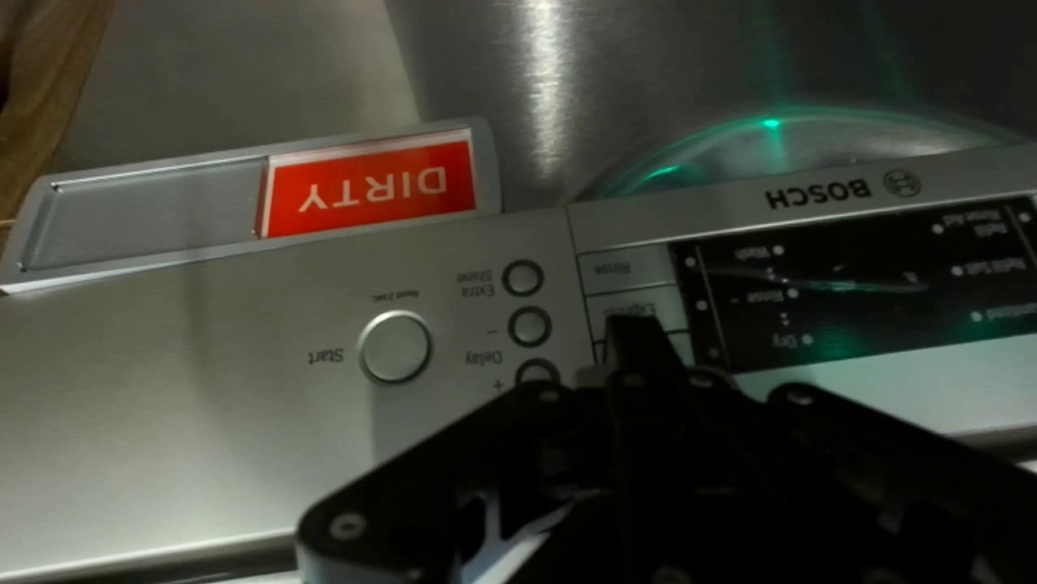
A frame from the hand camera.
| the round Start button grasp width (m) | 0.023 |
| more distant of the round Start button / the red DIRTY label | red DIRTY label |
